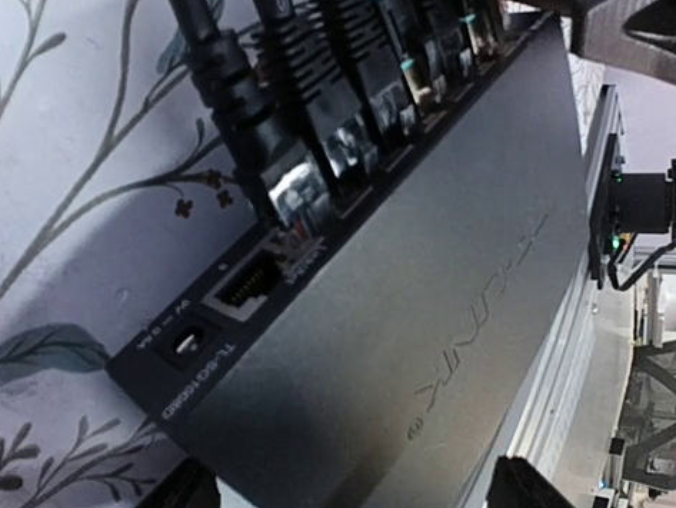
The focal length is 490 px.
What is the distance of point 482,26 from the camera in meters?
0.11

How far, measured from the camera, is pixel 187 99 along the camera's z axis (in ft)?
0.30

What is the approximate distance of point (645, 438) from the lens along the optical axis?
1.28 metres

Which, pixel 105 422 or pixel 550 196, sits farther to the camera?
pixel 550 196

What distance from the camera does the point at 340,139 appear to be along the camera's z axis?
8.4 cm

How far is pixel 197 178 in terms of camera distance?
0.316ft

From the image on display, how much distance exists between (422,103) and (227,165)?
0.04 m

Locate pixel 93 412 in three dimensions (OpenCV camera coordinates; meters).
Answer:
(-0.045, 0.030, 0.080)

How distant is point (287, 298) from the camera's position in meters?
0.08

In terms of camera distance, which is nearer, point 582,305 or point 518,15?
point 518,15

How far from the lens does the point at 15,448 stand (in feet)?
0.22

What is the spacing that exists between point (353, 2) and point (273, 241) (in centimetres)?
4.7

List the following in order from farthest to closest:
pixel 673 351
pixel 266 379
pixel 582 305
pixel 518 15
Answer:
pixel 673 351
pixel 582 305
pixel 518 15
pixel 266 379

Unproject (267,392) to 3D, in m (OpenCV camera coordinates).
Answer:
(-0.011, 0.022, 0.073)

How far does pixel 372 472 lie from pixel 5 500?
0.07 metres

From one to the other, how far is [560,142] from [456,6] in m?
0.06

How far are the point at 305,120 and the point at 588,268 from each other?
385 millimetres

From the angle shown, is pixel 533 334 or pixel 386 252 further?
pixel 533 334

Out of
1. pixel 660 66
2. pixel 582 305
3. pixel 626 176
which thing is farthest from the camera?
pixel 626 176

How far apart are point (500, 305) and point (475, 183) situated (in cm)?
3.7

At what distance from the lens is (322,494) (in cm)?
8.6

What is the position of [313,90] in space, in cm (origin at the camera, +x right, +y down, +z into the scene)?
(-0.4, -2.7, 7.8)

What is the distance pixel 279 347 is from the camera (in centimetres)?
7.4
